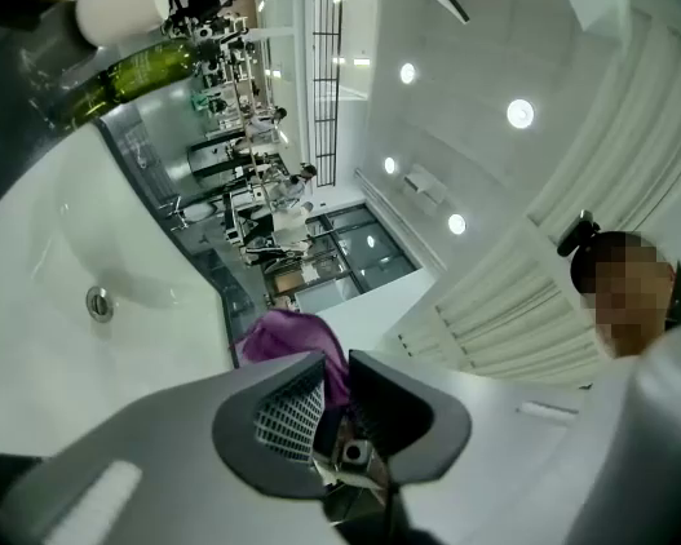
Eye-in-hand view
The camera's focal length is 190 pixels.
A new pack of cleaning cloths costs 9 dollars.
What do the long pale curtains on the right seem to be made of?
Fabric
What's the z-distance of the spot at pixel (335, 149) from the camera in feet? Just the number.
18
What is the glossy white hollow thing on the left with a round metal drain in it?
It is a sink basin.
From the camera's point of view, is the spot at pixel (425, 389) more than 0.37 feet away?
No.
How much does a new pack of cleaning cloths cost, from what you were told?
A new pack of cleaning cloths costs 9 dollars.
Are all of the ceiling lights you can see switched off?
No, several round ceiling lights are lit.
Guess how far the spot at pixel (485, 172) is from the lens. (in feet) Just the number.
11
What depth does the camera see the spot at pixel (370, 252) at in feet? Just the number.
20
